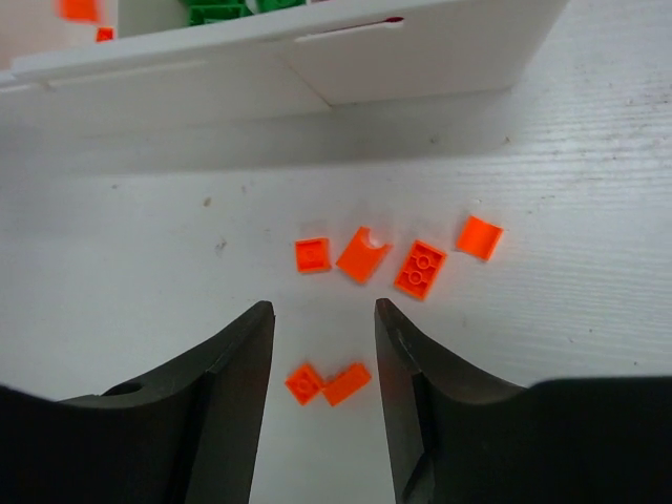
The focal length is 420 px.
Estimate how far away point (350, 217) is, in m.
0.210
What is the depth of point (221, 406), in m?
0.079
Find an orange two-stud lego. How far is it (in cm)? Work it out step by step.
Pixel: (360, 259)
Opposite edges: (348, 244), (377, 265)
Size in the image = √((377 − 348)² + (265 − 244)²) = 36 px
Real size ≈ 1.7 cm
Distance = focal length × real size / size in the image = 420 × 1.7 / 36 = 19.8 cm
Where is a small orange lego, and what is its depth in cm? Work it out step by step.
Pixel: (479, 236)
Opposite edges: (462, 231), (495, 245)
Size in the image = √((495 − 462)² + (245 − 231)²) = 36 px
Real size ≈ 1.6 cm
Distance = focal length × real size / size in the image = 420 × 1.6 / 36 = 18.7 cm
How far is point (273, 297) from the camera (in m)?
0.224
